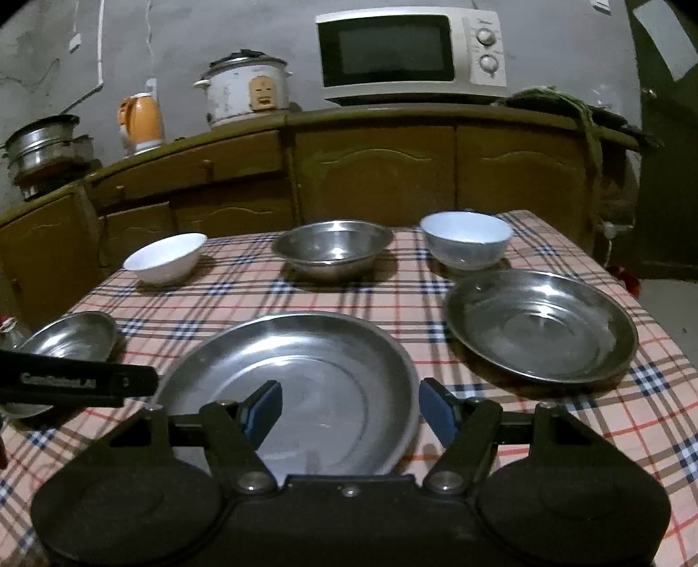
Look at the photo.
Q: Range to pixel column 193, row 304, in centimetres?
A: Pixel column 193, row 304 sits 42.4 centimetres from the camera.
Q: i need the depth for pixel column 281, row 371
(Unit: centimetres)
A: The camera sees pixel column 281, row 371 at a depth of 28.6 centimetres.
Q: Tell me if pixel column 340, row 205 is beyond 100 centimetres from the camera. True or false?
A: False
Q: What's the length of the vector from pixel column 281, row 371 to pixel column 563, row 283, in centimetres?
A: Measured point to point, pixel column 281, row 371 and pixel column 563, row 283 are 34.0 centimetres apart.
